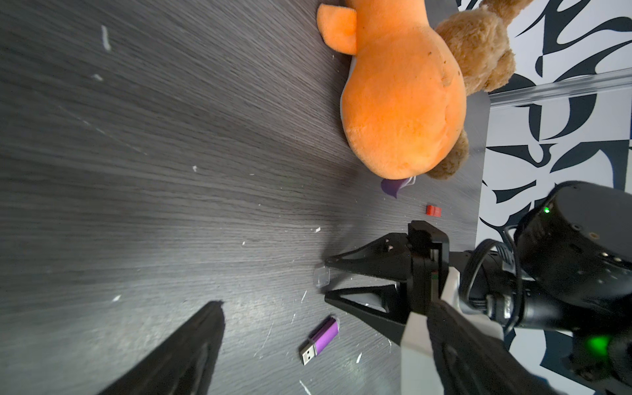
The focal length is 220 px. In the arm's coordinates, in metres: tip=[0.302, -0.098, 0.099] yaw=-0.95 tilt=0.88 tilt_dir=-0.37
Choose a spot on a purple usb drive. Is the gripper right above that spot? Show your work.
Purple usb drive: pixel (319, 340)
Where the gripper would land: (237, 264)
Gap right in the picture ≈ 0.076 m
Gap up in the picture ≈ -0.085 m
Picture right, in the arm's axes = (cos(yaw), sin(yaw)) = (cos(-0.95), sin(-0.95)) = (0.582, -0.813)
Picture up, in the arm's axes = (-sin(yaw), cos(yaw)) = (0.813, 0.582)
Move = gap right × picture right + gap up × picture up = 0.076 × (0.582, -0.813) + (-0.085) × (0.813, 0.582) = (-0.025, -0.111) m
New position = tip + move = (0.302, -0.098) + (-0.025, -0.111) = (0.277, -0.209) m
Length of the move = √((-0.025)² + (-0.111)²) = 0.114 m
Lined up (within 0.02 m)? 0.114 ≥ 0.02, so no
